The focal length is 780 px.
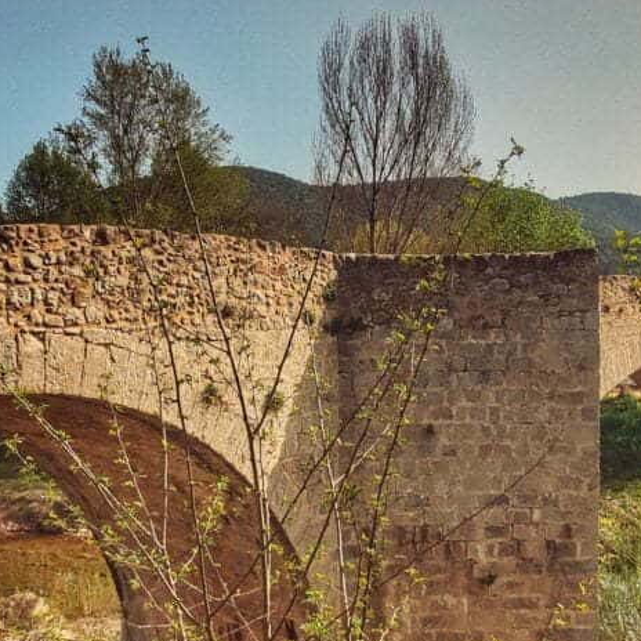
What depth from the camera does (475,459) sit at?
224 inches

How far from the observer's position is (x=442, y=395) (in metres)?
5.70

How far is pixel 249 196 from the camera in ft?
68.3

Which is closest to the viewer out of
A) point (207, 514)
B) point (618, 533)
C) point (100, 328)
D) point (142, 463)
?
point (207, 514)

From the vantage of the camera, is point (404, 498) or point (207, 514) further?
point (404, 498)

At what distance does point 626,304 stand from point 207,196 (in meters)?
11.0

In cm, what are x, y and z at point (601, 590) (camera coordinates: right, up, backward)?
(317, -304, -844)

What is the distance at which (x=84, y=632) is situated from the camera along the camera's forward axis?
946 cm

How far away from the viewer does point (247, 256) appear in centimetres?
502

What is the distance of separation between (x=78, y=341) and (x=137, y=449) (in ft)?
4.27

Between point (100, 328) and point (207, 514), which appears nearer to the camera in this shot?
point (207, 514)

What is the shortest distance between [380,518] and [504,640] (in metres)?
3.57

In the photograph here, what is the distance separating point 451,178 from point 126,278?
11.0 metres

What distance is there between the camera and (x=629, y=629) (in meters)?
7.60

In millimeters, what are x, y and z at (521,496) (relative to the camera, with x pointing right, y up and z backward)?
(1522, -1333, -5734)

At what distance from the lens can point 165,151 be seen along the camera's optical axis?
290 cm

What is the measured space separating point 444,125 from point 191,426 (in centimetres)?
1111

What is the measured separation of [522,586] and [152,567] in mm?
3967

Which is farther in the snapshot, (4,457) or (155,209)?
(4,457)

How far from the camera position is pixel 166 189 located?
1321cm

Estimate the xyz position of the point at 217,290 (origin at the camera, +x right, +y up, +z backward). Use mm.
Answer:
(-612, 170, -4745)

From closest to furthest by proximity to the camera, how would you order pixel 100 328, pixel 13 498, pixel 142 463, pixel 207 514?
pixel 207 514, pixel 100 328, pixel 142 463, pixel 13 498

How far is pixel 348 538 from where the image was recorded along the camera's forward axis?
541 centimetres
